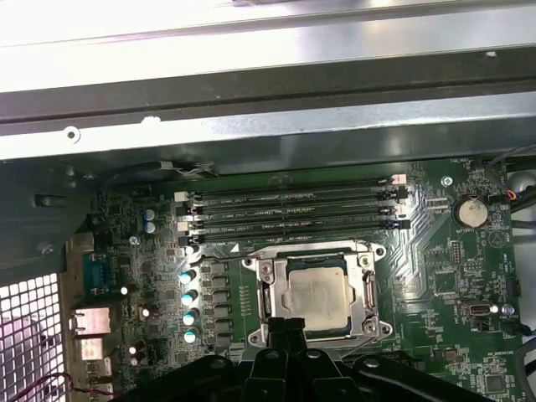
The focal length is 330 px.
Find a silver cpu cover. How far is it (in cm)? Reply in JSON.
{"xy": [319, 282], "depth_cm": 22.9}
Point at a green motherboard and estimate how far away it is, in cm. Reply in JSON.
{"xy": [447, 292], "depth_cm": 23.5}
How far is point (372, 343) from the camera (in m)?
0.234
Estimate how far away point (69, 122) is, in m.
0.092
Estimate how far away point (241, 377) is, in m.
0.108
